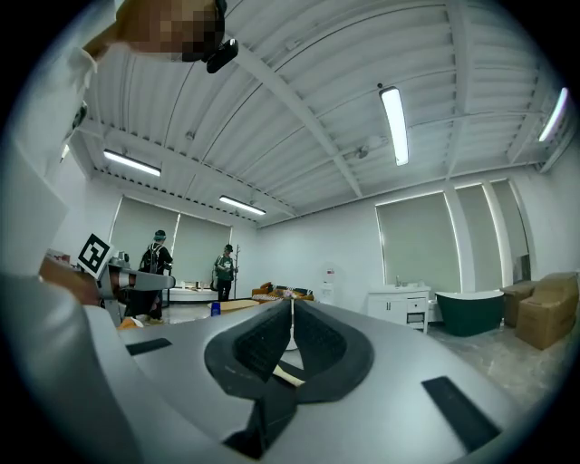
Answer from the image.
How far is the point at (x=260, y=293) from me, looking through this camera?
155.4 in.

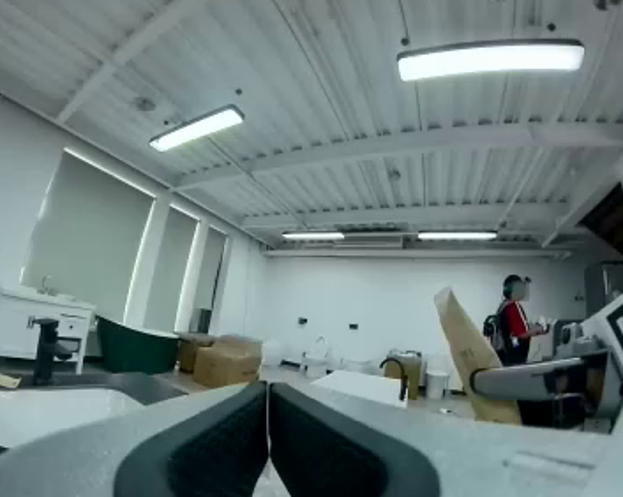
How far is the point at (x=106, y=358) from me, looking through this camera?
98.4 in.

